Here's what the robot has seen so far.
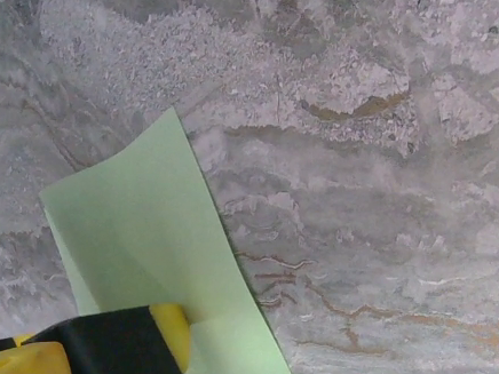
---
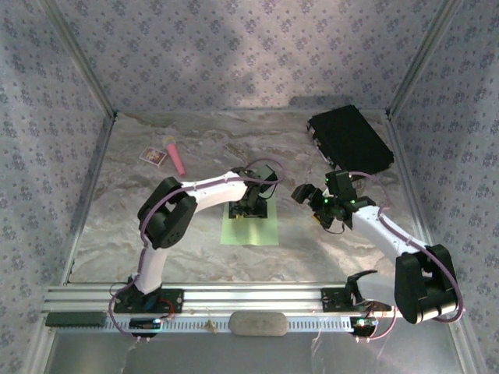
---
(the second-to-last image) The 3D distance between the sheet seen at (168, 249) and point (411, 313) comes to 131 mm.
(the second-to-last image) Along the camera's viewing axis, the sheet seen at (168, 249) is 235 mm out.
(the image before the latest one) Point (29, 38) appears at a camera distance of 283 mm.
